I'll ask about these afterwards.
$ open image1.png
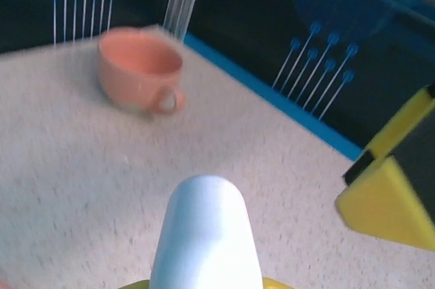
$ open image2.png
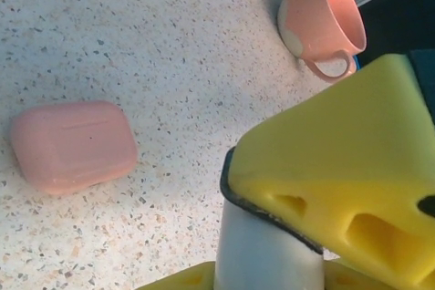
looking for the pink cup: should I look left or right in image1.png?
Left

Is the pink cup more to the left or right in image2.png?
Right

